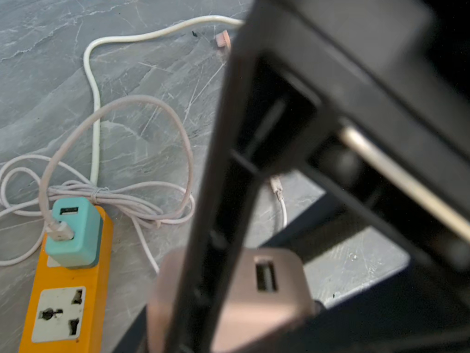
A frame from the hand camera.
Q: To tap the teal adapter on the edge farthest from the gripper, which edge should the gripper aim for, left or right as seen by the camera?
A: Left.
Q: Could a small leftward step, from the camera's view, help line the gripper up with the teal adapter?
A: Yes.
